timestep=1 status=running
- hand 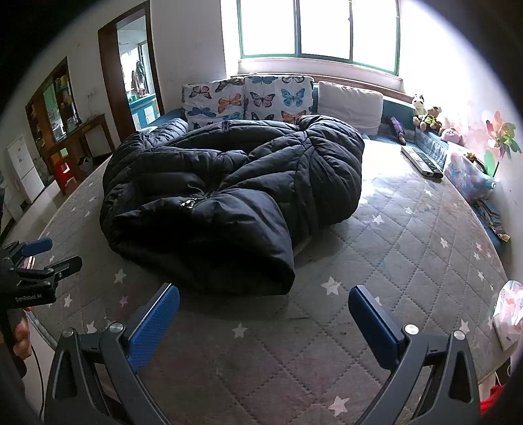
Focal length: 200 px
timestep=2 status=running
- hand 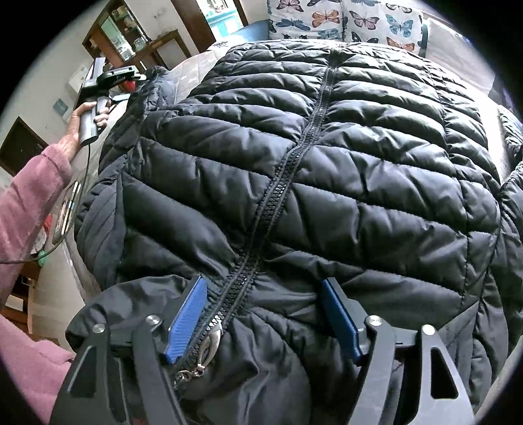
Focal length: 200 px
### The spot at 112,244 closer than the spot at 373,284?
no

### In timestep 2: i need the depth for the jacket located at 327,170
approx. 127 millimeters

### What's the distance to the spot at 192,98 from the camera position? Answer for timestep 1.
approx. 1249 millimeters

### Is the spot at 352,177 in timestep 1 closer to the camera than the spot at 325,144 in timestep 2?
no

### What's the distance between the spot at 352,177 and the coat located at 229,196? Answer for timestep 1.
approx. 154 millimeters

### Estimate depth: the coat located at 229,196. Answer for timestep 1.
approx. 189 millimeters

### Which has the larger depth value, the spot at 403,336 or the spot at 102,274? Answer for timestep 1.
the spot at 102,274

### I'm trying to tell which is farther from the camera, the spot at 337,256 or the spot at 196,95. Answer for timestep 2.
the spot at 196,95

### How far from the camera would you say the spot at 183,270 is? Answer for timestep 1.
approx. 186 millimeters

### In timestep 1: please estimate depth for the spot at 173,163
approx. 248 millimeters

